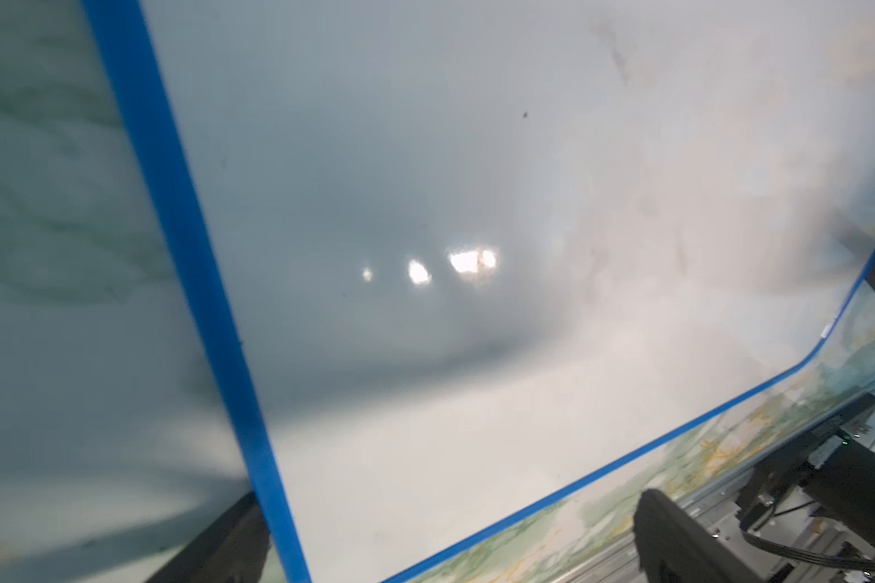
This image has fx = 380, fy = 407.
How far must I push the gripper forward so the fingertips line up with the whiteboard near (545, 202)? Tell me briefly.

About 24 millimeters along the axis.

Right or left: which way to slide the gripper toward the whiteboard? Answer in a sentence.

For the whiteboard, it's right.

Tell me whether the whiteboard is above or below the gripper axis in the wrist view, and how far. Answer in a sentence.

That's 67 millimeters up, gripper frame.

